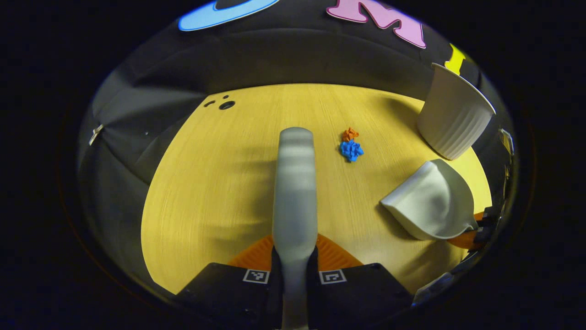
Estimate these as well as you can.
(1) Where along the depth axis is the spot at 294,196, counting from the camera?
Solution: 11.8 centimetres
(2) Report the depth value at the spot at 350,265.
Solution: 7.6 centimetres
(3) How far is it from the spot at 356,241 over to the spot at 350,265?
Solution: 11.2 centimetres
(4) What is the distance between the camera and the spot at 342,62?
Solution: 31.5 centimetres
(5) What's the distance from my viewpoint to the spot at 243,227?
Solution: 18.7 centimetres
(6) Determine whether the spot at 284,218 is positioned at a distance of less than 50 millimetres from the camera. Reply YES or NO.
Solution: NO
